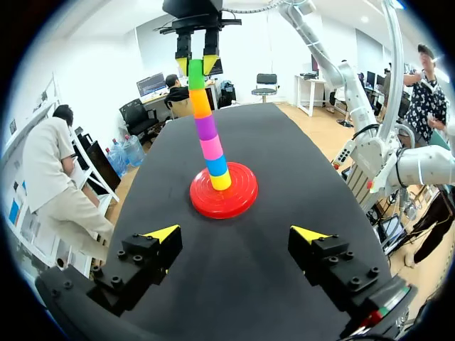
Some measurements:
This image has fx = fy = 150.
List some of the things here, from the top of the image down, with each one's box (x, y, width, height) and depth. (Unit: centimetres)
- computer monitor: [136, 72, 30, 25]; 248.6 cm
- black office chair: [252, 74, 27, 29]; 215.8 cm
- white desk: [295, 75, 33, 42]; 258.5 cm
- white desk: [141, 81, 77, 29]; 229.4 cm
- beige chair: [168, 98, 25, 20]; 186.6 cm
- black office chair: [119, 99, 40, 45]; 208.2 cm
- blue water bottle: [106, 148, 21, 30]; 161.3 cm
- red round base: [190, 162, 68, 57]; 32.8 cm

